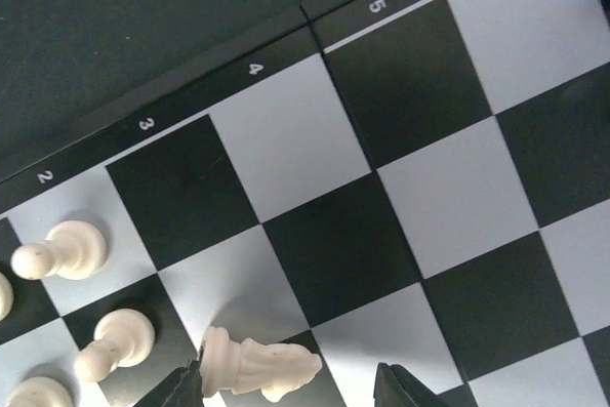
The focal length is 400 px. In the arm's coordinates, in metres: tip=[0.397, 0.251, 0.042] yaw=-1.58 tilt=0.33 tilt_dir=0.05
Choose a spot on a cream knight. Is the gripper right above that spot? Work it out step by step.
Cream knight: at (258, 367)
Spot straight below the gripper: (289, 370)
Error right in the picture ~ -0.008 m
Error up in the picture ~ 0.001 m
Picture right, in the arm's axes = (cos(yaw), sin(yaw)) = (cos(-1.58), sin(-1.58)) = (-0.009, -1.000)
Picture up, in the arm's axes = (-sin(yaw), cos(yaw)) = (1.000, -0.009)
Move = error right * picture right + error up * picture up = -0.008 * (-0.009, -1.000) + 0.001 * (1.000, -0.009) = (0.001, 0.008) m
Target = tip + move = (0.397, 0.251) + (0.001, 0.008) = (0.398, 0.259) m
Distance to move = sqrt(0.001**2 + 0.008**2) = 0.008 m
Lined up (within 0.02 m)? 0.008 < 0.02, so yes
